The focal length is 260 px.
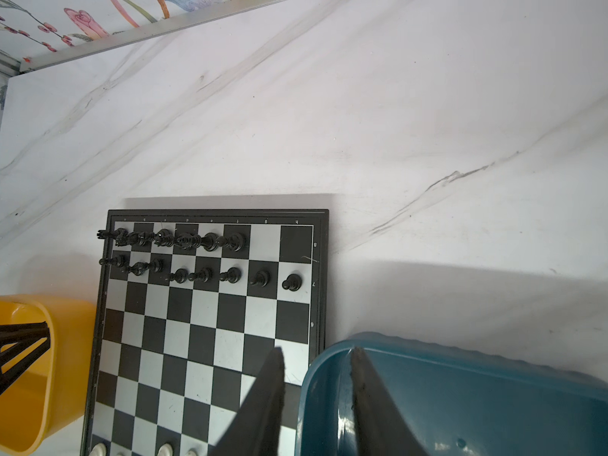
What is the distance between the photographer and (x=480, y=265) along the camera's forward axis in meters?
0.217

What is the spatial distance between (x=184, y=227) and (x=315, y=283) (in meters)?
0.175

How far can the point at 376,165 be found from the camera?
255 millimetres

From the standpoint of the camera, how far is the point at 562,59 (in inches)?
7.97

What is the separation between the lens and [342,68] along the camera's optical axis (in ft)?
0.903

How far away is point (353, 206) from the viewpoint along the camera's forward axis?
26.1 centimetres

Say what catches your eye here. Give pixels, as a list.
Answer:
- blue tray (513, 379)

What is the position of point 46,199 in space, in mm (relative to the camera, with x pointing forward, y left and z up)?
(457, 441, 46)

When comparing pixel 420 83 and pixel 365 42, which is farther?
pixel 365 42

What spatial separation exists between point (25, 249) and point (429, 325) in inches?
25.27

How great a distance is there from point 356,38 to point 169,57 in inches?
10.97

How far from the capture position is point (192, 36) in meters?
0.362

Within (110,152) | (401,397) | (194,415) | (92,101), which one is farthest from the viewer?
(92,101)

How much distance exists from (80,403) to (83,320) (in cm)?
9.7

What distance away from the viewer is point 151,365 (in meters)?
0.316

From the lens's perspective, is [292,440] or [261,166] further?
[261,166]

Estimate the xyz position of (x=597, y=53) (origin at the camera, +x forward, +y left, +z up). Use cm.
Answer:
(19.4, -24.4, 13.5)

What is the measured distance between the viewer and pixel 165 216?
32.6 centimetres
